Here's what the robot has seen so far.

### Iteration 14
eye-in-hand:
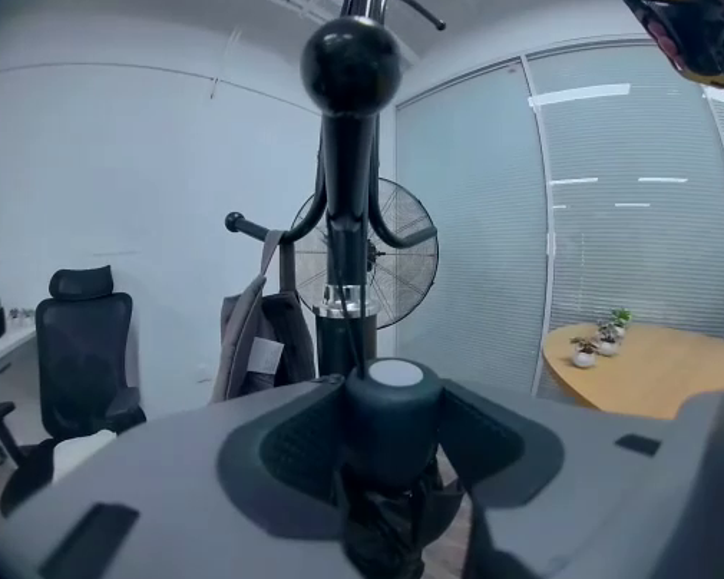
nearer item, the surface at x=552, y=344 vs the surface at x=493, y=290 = surface at x=552, y=344

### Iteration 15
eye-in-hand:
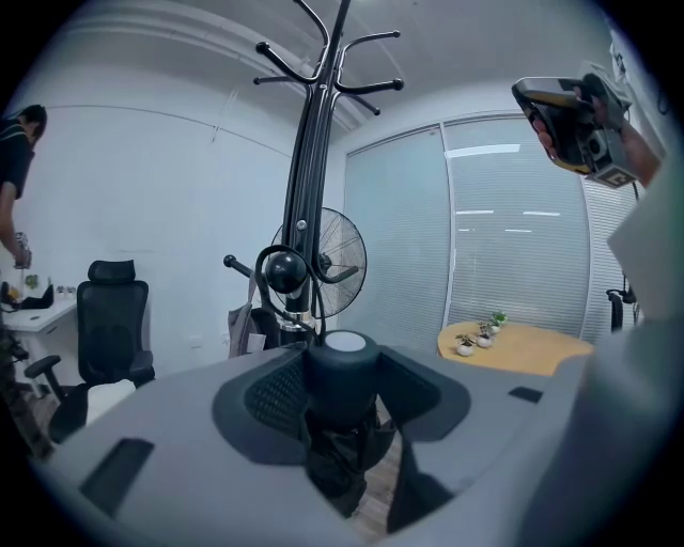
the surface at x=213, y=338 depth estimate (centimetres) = 104.4

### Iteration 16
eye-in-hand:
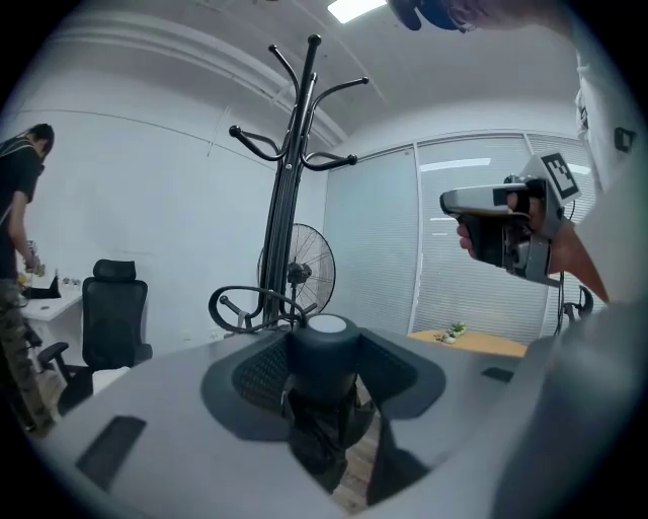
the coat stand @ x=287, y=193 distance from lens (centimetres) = 27.4
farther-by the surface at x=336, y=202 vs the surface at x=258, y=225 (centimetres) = 23.1
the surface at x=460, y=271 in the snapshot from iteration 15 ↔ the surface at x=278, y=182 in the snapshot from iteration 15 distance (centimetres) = 177.5
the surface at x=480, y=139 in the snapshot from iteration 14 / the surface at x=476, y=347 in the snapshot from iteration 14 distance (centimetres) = 135.6
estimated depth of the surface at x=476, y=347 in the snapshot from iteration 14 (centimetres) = 125.9
